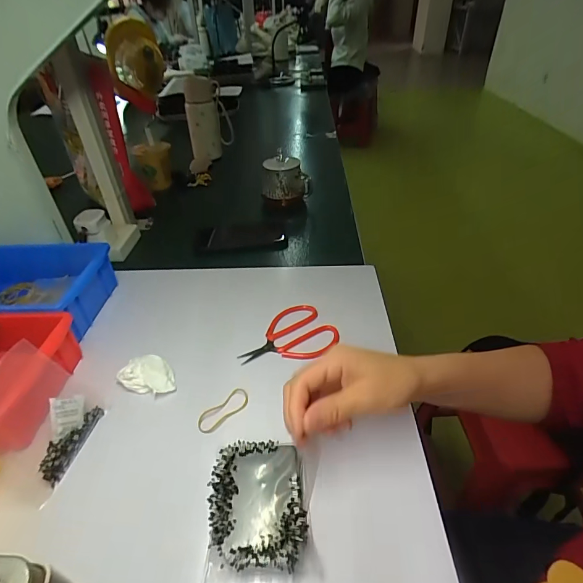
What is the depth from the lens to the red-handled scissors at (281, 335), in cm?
43.6
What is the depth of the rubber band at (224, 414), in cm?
36.5
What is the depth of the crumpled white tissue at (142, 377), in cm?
39.2
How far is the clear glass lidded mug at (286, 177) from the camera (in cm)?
74.9
